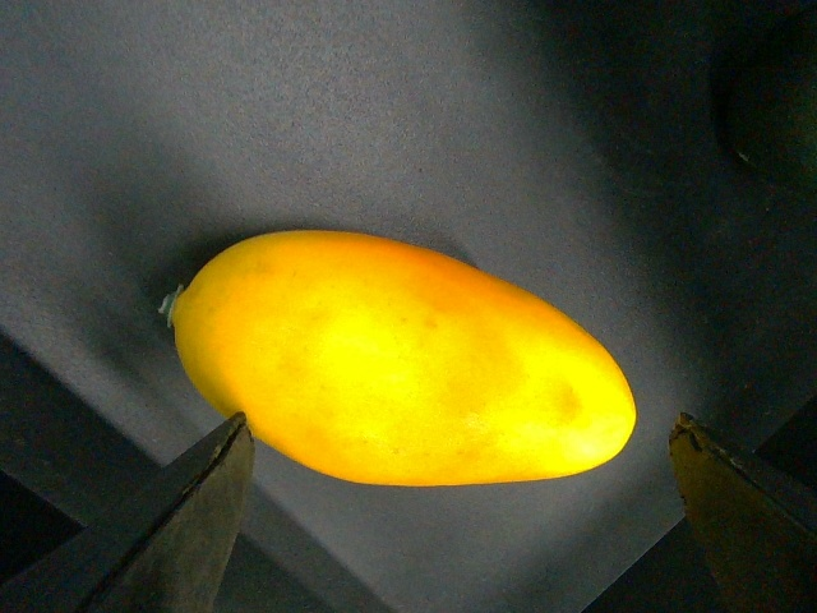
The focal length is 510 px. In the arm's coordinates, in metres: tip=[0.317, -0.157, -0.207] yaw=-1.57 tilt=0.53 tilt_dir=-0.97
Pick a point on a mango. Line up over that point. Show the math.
Mango: pixel (402, 360)
Where the gripper would land: (441, 420)
Gap right in the image ≈ -0.006 m
Gap up in the image ≈ 0.012 m
Image right, in the arm's axes = (cos(yaw), sin(yaw)) = (cos(-1.57), sin(-1.57)) = (0.001, -1.000)
Image up, in the arm's axes = (-sin(yaw), cos(yaw)) = (1.000, 0.001)
Move = gap right × image right + gap up × image up = -0.006 × (0.001, -1.000) + 0.012 × (1.000, 0.001) = (0.012, 0.006) m
Goal = tip + move = (0.317, -0.157) + (0.012, 0.006) = (0.329, -0.151) m
Distance to move = √(0.012² + 0.006²) = 0.013 m
Lined up before the move (within 0.02 m)? 0.013 < 0.02, so yes
